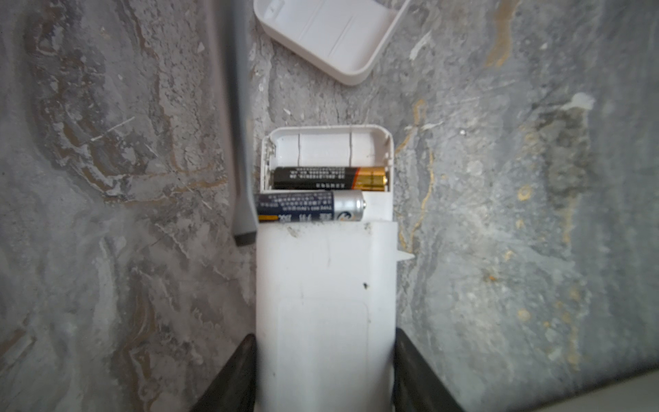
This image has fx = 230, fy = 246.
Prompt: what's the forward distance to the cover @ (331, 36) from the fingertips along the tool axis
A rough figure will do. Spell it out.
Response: six centimetres

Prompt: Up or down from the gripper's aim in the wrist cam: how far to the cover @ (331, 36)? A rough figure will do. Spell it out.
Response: eleven centimetres up

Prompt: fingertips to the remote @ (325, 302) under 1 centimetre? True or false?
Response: false

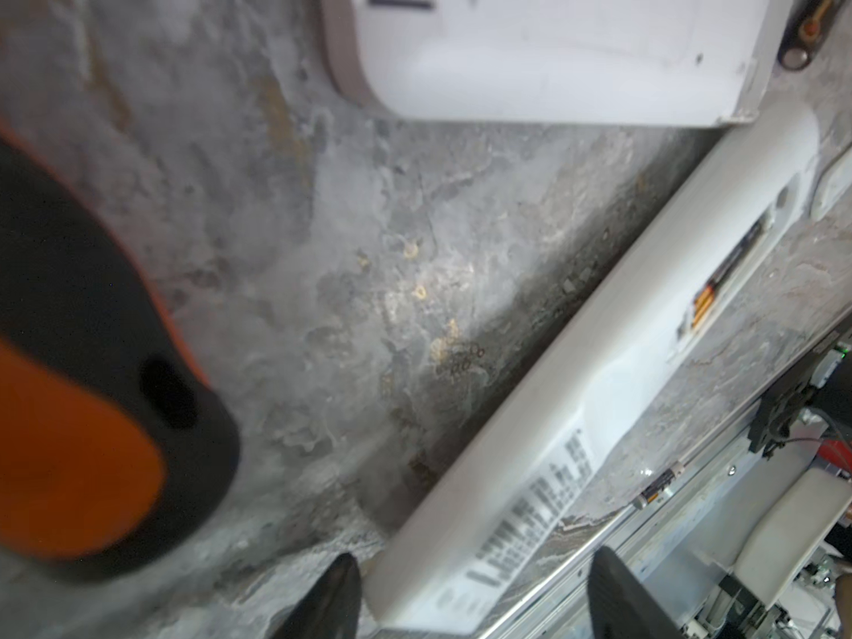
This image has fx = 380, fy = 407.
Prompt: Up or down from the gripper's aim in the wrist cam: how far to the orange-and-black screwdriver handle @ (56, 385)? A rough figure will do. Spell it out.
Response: seven centimetres up

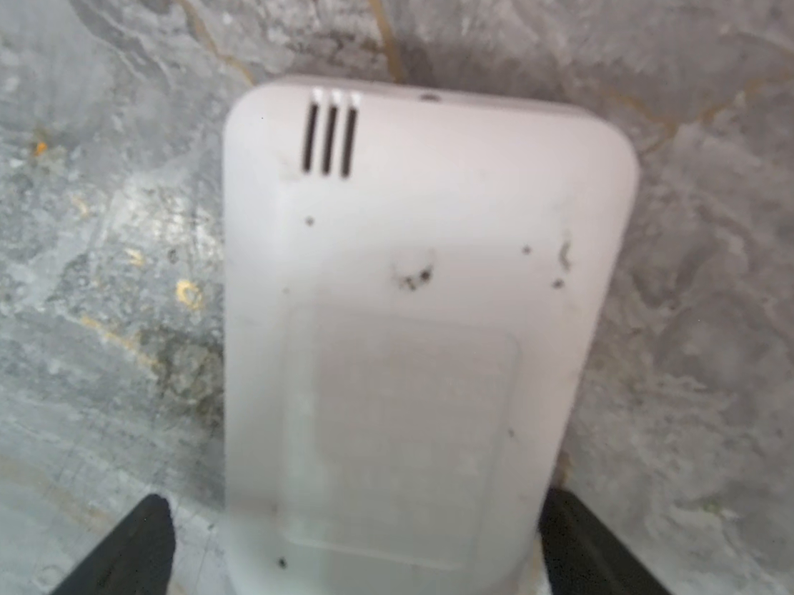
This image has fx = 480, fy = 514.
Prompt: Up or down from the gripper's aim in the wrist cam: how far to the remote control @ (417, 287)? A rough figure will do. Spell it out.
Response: five centimetres up

